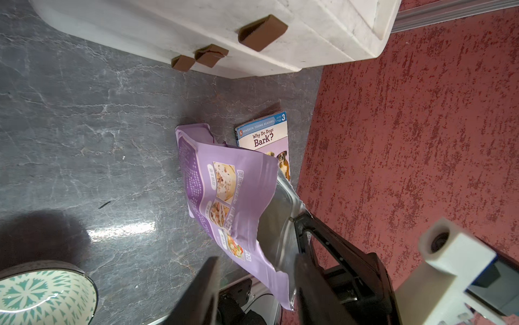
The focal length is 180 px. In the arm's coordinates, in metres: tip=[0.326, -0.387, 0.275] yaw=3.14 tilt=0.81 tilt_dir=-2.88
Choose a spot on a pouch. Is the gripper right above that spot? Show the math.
Pouch: at (233, 191)
Spot straight below the gripper: (131, 162)
Offset right in the image: about 0.049 m
Offset up in the image: about -0.003 m
Image right, in the arm's axes = (cos(yaw), sin(yaw)) = (cos(3.14), sin(3.14)) = (-1.000, 0.002)
Image up, in the arm's axes = (-sin(yaw), cos(yaw)) = (-0.002, -1.000)
Move = offset right * image right + offset up * image up = 0.049 * (-1.000, 0.002) + (-0.003) * (-0.002, -1.000) = (-0.049, 0.003) m
Target = tip + move = (0.326, -0.387) + (-0.049, 0.003) = (0.277, -0.384) m
Length of the move = sqrt((-0.049)^2 + 0.003^2) = 0.049 m
Lined up (within 0.02 m)? 0.049 >= 0.02, so no
